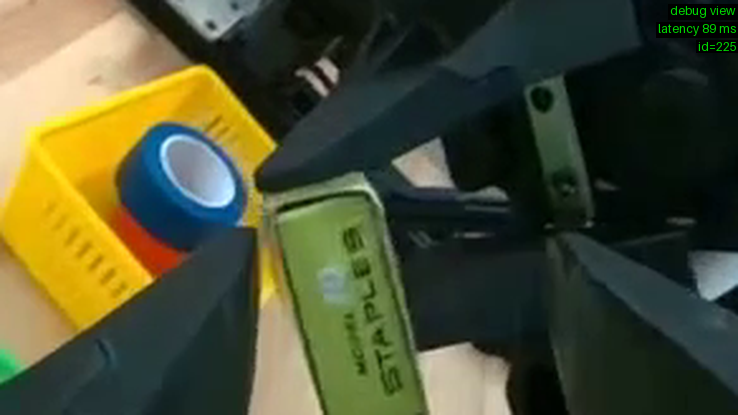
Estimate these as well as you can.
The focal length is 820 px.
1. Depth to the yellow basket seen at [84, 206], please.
346 mm
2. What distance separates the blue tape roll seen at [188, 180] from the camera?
396 mm
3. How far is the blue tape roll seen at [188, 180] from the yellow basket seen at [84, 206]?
61 mm
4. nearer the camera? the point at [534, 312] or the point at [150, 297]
the point at [150, 297]
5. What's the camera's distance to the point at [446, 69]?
172 mm
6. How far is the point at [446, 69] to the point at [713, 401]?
112 mm
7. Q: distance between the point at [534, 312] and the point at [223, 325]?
125 mm
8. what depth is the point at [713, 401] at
71 mm
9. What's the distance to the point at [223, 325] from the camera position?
85 mm
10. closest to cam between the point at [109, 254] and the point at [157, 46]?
the point at [109, 254]
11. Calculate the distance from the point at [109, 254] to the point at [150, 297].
279 mm
